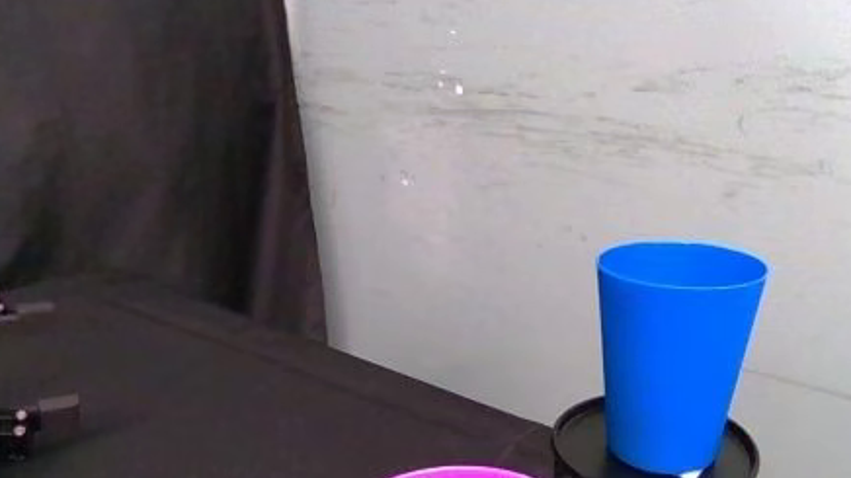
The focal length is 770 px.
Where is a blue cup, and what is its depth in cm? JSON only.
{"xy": [680, 301], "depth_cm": 27.0}
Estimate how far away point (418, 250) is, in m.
0.952
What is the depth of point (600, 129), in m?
0.728
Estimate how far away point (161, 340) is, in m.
0.690
